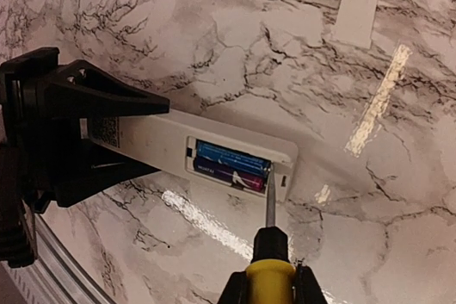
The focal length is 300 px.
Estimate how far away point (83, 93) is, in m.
0.14
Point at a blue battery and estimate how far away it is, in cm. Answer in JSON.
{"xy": [243, 162], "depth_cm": 16.0}
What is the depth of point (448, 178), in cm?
15.3
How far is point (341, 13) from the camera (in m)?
0.18
